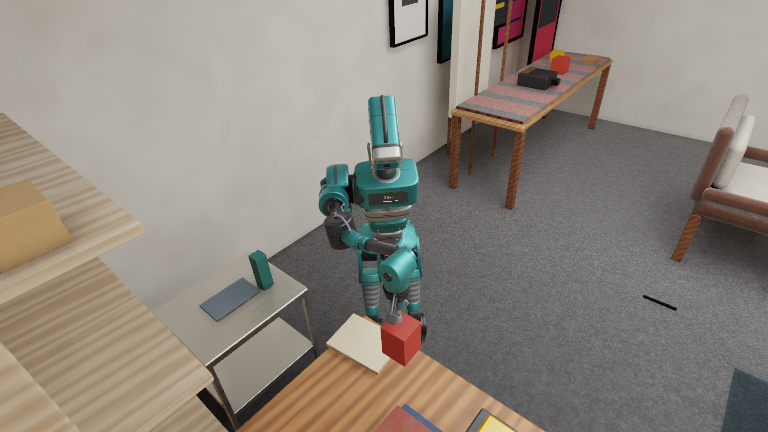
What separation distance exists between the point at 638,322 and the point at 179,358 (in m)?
2.412

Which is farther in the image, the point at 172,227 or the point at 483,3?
the point at 483,3

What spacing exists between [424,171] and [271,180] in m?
1.636

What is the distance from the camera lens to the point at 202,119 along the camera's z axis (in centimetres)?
230.2

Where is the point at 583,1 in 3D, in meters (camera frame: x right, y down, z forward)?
(2.047, -2.201, 4.327)

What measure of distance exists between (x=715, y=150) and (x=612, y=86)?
2437 millimetres

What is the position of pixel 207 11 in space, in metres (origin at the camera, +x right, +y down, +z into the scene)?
(-0.890, -1.031, 2.125)

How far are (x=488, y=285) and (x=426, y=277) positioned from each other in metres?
0.404

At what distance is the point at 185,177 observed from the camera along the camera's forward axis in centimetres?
234.4

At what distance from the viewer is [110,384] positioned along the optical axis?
3.557ft

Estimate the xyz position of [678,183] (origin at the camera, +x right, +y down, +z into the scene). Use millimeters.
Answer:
(2521, -278, 3608)

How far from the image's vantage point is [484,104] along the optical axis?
129.45 inches

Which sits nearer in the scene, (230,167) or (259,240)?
(230,167)

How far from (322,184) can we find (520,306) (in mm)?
1646

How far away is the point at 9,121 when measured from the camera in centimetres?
129.1

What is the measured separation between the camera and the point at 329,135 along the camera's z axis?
10.118 feet

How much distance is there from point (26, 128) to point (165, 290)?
111.7cm

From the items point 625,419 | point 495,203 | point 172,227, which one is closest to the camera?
point 625,419

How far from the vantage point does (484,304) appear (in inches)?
102.38

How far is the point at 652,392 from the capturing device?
2083mm

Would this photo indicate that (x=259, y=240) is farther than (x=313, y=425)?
Yes

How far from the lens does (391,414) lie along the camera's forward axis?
120.6cm

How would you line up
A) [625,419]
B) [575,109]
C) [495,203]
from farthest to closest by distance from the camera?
[575,109], [495,203], [625,419]
